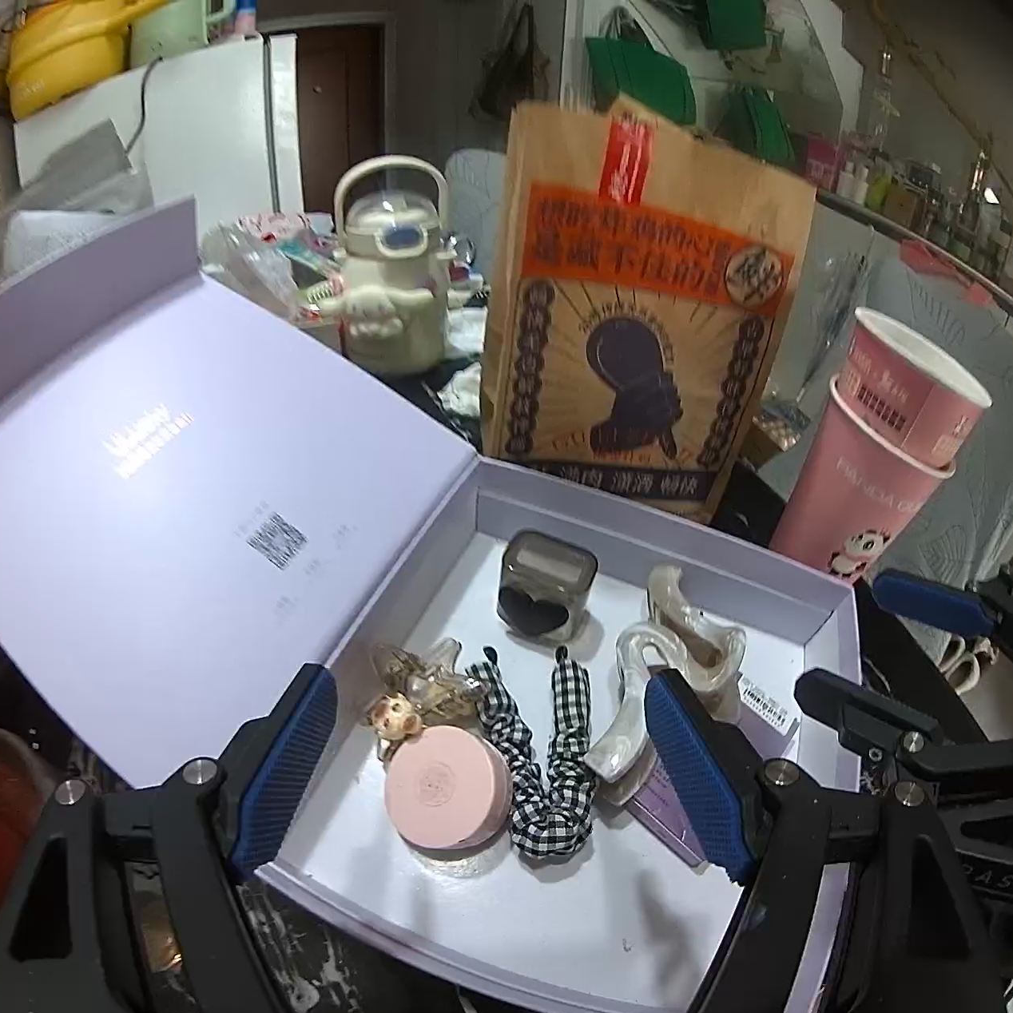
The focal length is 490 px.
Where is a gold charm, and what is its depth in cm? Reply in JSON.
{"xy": [407, 688], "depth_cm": 19.9}
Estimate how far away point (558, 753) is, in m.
0.188
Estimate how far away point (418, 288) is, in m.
0.347
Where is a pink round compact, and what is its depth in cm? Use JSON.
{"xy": [447, 787], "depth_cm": 16.7}
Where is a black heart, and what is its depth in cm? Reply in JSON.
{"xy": [535, 613], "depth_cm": 23.2}
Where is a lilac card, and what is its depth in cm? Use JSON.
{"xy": [665, 808], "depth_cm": 17.4}
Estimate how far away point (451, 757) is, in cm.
17.3
